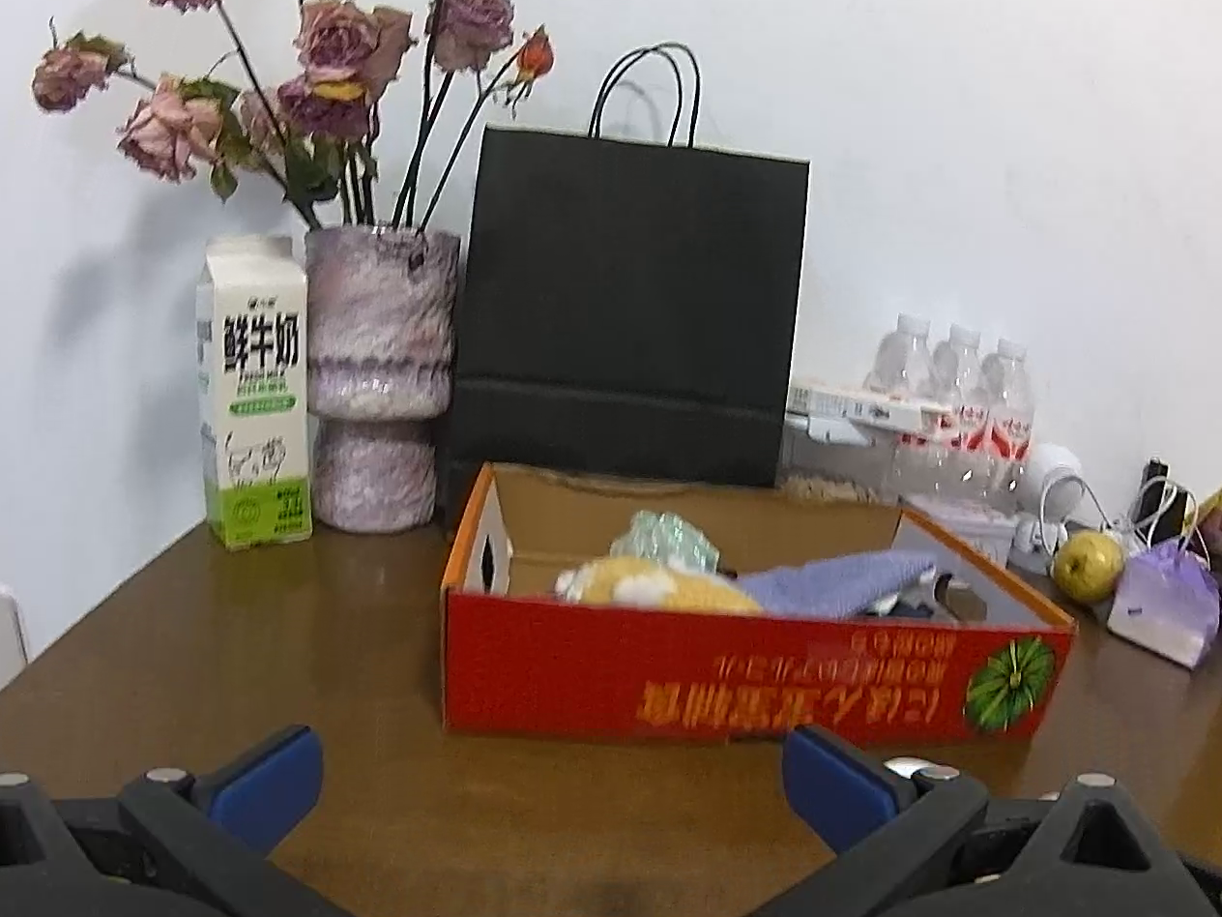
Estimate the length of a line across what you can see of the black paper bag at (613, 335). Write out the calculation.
Real span ≈ 25.7 cm
Edge pixels: (455, 318), (792, 355)
Apparent span = √((792 − 455)² + (355 − 318)²) = 339 px
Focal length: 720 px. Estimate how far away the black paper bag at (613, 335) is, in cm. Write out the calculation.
Distance = focal length × real span ÷ apparent span = 720 × 25.7 ÷ 339 = 54.6 cm
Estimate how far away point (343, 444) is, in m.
0.548
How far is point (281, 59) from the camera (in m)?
0.530
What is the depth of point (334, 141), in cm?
43.0
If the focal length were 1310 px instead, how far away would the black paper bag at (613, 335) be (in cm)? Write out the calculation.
Distance = focal length × real span ÷ apparent span = 1310 × 25.7 ÷ 339 = 99.3 cm
